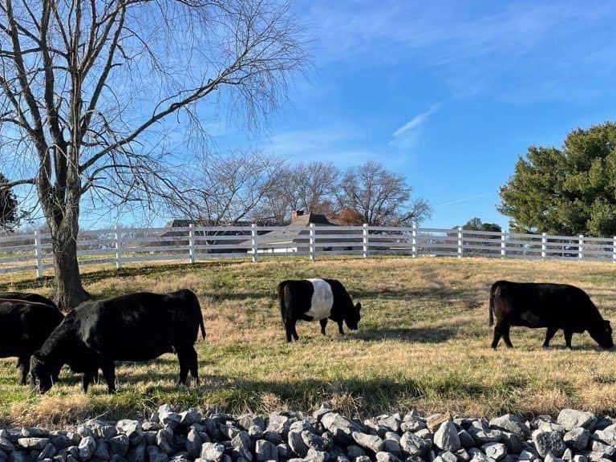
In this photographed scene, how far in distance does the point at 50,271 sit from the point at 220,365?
10255mm

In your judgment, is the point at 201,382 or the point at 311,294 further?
the point at 311,294

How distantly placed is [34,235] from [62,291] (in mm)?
2902

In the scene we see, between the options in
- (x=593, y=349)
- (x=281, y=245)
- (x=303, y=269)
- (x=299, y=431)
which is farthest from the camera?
(x=281, y=245)

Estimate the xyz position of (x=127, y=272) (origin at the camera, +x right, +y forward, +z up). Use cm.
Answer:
(-500, 1508, -115)

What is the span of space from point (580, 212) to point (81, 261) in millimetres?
29689

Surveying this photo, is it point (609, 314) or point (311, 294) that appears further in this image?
point (609, 314)

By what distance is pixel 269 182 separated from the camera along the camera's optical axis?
33.6 m

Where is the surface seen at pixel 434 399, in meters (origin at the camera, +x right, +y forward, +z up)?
(1.27, 5.68, -1.69)

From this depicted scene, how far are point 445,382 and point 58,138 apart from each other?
8546 mm

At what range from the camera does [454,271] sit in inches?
675

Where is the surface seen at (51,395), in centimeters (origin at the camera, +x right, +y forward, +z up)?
(-259, 545, -167)

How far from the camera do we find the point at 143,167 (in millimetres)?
9597

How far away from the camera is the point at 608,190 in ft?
112

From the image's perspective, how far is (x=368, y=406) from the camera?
5.54m

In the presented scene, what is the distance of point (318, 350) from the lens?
27.5ft

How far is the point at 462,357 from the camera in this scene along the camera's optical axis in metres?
7.77

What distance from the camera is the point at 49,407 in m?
4.88

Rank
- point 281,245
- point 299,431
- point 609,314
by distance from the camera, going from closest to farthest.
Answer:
1. point 299,431
2. point 609,314
3. point 281,245

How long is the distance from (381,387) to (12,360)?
5166 mm

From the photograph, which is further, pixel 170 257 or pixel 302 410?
pixel 170 257

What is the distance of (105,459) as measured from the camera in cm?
431

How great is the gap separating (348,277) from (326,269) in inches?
44.3
